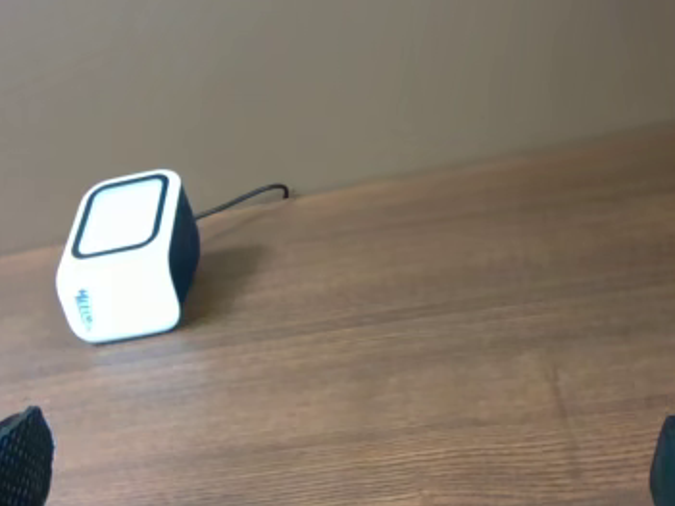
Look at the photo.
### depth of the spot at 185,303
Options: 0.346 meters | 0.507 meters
0.507 meters

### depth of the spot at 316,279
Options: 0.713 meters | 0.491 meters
0.491 meters

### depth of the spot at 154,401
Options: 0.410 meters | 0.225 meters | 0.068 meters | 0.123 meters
0.410 meters

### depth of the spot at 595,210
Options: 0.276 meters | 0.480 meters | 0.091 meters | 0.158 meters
0.480 meters

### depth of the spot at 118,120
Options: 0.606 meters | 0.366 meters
0.606 meters

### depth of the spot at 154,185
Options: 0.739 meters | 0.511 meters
0.511 meters

